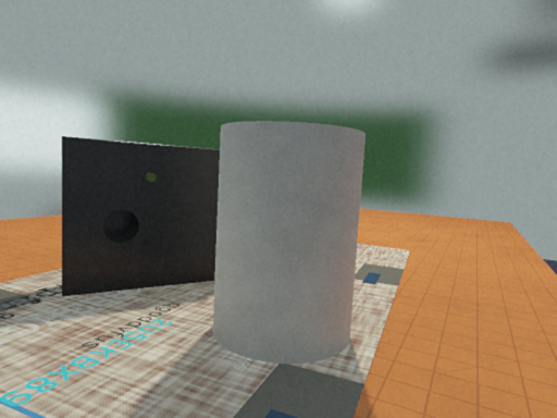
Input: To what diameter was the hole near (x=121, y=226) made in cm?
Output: 2.1
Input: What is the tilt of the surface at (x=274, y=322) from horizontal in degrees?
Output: 90
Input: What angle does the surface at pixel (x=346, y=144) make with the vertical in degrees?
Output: 0
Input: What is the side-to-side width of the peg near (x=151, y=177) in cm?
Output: 0.5
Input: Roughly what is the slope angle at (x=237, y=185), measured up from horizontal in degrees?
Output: 90
